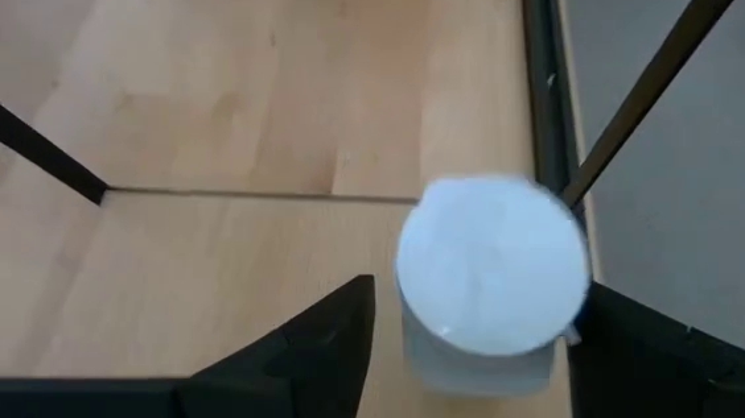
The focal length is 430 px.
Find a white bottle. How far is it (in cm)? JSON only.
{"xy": [492, 281], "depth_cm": 8.1}
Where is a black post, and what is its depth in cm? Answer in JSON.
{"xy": [661, 75], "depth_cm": 10.4}
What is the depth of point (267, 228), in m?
0.176
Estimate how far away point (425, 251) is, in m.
0.084
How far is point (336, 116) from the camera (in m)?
0.256
